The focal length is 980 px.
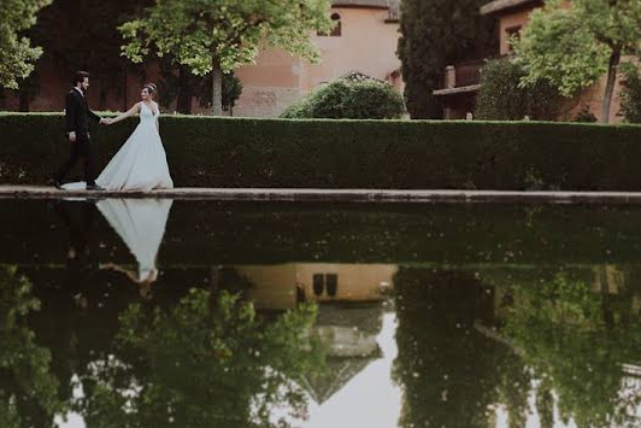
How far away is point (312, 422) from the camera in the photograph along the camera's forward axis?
193 inches

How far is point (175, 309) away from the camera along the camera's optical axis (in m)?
7.52

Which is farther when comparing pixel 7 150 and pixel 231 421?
pixel 7 150

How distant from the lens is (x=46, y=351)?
6160 mm

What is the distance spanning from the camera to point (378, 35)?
5388cm

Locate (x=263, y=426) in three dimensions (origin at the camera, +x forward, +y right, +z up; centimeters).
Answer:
(480, -27, -102)

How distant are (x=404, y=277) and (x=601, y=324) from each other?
2.49 m

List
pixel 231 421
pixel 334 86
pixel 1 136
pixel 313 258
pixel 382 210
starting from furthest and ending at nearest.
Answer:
pixel 334 86 > pixel 1 136 > pixel 382 210 > pixel 313 258 > pixel 231 421

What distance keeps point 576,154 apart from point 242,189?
7.80 meters

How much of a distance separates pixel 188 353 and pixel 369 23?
48995 millimetres

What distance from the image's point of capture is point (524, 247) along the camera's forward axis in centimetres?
1179

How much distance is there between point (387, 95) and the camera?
78.6ft

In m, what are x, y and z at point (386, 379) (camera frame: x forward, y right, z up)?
(5.69, 0.38, -0.95)

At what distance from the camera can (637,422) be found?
487 centimetres

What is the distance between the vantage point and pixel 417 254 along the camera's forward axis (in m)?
11.0

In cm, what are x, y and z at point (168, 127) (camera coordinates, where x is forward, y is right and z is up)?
(2119, -327, 187)

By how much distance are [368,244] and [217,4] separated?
1857cm

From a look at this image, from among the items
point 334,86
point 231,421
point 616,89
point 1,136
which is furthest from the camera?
point 616,89

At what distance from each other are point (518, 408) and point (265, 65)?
159 ft

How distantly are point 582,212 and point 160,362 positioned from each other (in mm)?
12947

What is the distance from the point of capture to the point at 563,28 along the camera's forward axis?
101 ft

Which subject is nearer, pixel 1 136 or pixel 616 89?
pixel 1 136
